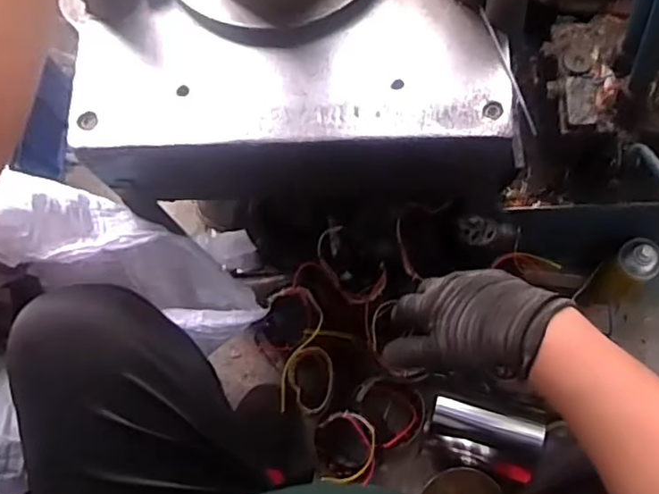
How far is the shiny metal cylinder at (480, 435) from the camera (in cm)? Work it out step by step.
Edges: (429, 421), (540, 455)
Physical span ≈ 17.3 cm
Apparent span = sqrt((540 - 429)^2 + (455 - 421)^2) = 116 px
Focal length ≈ 600 px
Distance = focal length * physical span / apparent span = 600 * 17.3 / 116 = 89.5 cm
